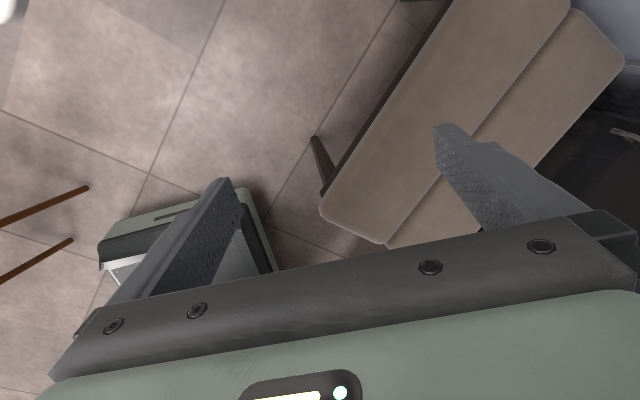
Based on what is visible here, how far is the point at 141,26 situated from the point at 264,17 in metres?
0.350

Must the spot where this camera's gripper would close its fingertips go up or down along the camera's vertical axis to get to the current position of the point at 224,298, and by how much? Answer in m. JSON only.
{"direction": "down", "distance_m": 0.037}

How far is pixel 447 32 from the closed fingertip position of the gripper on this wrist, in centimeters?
56.4

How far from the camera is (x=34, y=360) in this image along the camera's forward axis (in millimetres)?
1474

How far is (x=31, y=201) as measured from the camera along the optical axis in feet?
3.777

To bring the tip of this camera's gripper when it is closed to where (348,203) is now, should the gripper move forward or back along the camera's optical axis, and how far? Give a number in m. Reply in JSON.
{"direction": "forward", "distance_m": 0.557}

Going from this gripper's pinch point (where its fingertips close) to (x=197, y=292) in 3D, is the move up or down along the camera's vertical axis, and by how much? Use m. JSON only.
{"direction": "down", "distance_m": 0.037}

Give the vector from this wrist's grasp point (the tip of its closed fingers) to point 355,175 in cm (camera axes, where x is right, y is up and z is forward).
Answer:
(6.9, 3.7, 53.1)

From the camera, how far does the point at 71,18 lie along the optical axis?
3.063 feet

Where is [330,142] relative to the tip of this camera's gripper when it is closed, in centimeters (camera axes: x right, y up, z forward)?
(3.1, 19.0, 102.6)

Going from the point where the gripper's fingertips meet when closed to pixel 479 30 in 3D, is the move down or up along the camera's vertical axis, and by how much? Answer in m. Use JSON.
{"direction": "up", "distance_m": 0.292}

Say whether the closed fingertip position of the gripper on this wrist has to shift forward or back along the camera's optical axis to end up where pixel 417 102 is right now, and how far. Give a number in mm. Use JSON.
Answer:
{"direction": "forward", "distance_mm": 474}

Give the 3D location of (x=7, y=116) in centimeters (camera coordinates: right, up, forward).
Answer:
(-94.3, 25.2, 102.2)

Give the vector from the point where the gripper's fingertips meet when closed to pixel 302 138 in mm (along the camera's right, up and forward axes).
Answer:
(-68, 201, 1004)

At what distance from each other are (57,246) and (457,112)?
1317mm

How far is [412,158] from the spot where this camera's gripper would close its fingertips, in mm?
567

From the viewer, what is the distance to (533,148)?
0.747m

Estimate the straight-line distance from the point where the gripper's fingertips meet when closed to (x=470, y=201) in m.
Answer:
0.075

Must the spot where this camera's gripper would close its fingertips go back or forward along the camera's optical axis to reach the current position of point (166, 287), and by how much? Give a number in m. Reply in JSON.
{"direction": "back", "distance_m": 0.072}
